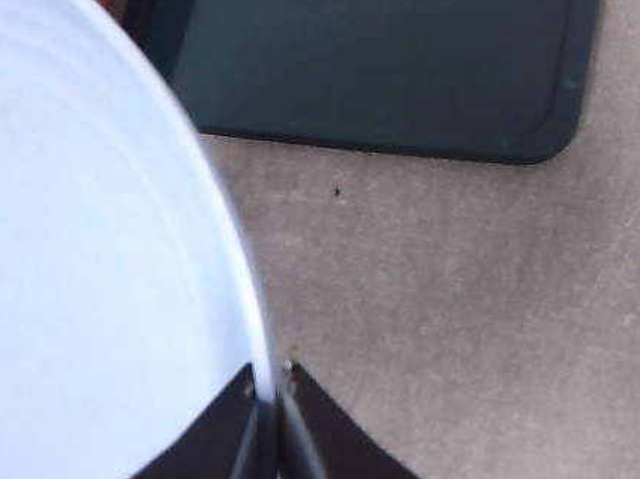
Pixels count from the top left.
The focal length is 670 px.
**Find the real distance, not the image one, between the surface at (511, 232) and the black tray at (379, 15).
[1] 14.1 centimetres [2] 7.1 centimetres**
[1] 14.1 centimetres

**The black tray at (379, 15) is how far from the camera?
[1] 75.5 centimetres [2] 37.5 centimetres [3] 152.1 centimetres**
[2] 37.5 centimetres

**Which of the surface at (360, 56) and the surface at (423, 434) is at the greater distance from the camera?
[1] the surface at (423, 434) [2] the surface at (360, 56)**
[2] the surface at (360, 56)

